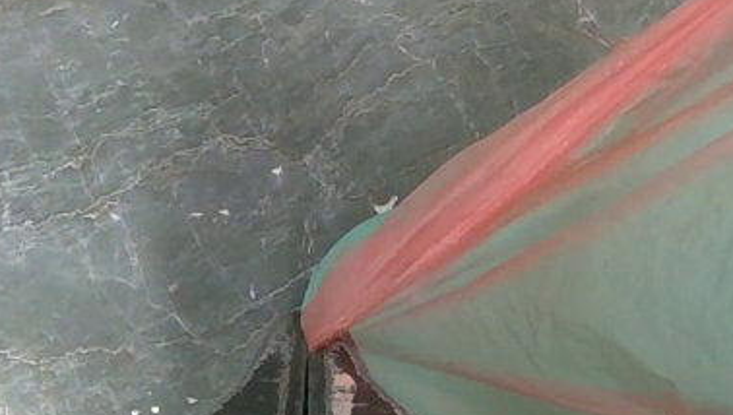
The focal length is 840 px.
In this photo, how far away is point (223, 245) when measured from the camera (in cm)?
31.7

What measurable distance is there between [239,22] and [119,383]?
145 mm

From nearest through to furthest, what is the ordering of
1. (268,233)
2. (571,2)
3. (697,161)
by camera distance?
(697,161)
(268,233)
(571,2)

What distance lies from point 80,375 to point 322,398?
0.220 m

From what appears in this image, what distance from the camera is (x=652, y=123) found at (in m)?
0.101

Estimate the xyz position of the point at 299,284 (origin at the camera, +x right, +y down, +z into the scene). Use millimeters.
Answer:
(-26, 30, 324)

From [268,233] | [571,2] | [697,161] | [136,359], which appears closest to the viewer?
[697,161]

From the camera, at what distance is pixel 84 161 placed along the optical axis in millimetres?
303

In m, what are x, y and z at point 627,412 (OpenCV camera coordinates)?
(0.028, 0.022, 0.090)

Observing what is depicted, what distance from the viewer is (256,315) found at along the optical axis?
318mm

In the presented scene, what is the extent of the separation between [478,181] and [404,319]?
2.2cm

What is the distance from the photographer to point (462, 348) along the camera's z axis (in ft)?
0.361

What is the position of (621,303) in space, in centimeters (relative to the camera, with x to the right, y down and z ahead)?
(2.7, 1.0, 9.1)

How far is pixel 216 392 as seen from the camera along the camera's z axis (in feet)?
1.017

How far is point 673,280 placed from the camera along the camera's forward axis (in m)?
0.087

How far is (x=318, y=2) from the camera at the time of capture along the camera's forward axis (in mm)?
338

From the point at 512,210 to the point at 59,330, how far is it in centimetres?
23.0

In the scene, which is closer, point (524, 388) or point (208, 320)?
point (524, 388)

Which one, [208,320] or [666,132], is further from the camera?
[208,320]

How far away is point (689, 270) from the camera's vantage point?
86mm

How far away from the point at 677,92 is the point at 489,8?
0.889 ft

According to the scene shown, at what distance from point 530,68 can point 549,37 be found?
1.7 cm

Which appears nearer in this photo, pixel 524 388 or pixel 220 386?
pixel 524 388
